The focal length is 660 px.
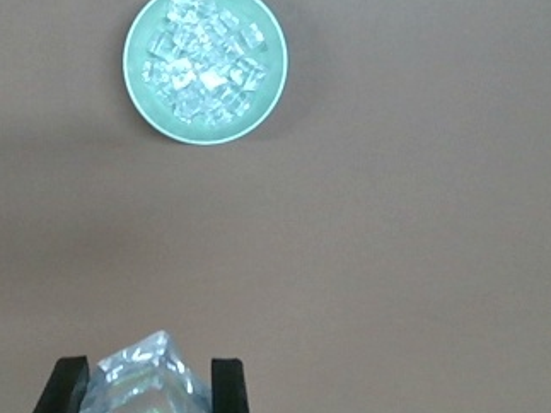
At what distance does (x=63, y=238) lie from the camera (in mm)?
607

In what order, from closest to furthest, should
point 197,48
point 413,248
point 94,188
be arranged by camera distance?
point 197,48 < point 94,188 < point 413,248

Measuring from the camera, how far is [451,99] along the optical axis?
619 mm

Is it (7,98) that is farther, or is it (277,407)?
(277,407)

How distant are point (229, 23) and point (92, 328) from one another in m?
0.318

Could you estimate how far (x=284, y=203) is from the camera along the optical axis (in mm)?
625

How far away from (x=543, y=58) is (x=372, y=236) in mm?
222

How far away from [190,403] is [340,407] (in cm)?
53.1

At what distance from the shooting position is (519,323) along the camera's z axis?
0.688 metres

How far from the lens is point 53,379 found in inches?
5.69

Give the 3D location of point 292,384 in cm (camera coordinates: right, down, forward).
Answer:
(1.5, 17.5, 67.6)

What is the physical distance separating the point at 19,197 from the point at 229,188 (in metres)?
0.196

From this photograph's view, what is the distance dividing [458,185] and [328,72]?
0.536 feet

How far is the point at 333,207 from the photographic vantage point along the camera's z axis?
2.074ft

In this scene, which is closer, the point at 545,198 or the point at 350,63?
the point at 350,63

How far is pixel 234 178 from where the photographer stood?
61.2 centimetres

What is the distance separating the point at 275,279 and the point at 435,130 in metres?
0.203

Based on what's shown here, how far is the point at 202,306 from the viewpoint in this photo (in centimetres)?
64.2

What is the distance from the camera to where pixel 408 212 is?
64.3 cm

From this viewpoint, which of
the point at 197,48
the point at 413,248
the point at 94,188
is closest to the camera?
the point at 197,48

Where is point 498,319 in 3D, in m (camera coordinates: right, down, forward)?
(0.215, 0.109, 0.684)

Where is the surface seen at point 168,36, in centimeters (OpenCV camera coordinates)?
(-9.1, -14.5, 54.8)
